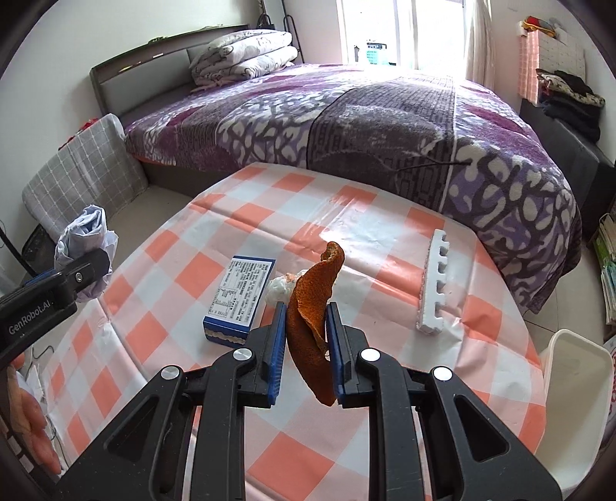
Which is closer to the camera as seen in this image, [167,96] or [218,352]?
[218,352]

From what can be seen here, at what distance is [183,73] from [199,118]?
1233mm

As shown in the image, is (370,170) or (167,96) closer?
(370,170)

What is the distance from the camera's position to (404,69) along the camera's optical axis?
1061 millimetres

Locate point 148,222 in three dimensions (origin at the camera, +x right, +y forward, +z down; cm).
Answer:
(-69.4, 86.2, -12.7)

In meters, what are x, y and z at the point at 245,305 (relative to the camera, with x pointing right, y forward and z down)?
(-0.064, 0.231, 0.055)

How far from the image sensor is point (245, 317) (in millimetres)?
222

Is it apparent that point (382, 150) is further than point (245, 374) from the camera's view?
Yes

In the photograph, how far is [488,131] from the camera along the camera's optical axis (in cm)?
32.8

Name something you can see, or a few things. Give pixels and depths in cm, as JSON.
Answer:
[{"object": "table", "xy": [385, 239], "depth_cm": 28.5}]

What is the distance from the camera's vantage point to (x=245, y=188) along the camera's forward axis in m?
0.398

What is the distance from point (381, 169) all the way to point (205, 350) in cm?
36.4

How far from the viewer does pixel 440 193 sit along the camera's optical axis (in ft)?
1.075

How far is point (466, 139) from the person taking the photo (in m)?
0.294

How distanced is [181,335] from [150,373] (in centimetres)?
6.4

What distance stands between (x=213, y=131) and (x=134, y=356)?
0.552 meters

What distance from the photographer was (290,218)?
12.77 inches

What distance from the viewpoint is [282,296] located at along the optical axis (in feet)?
0.740
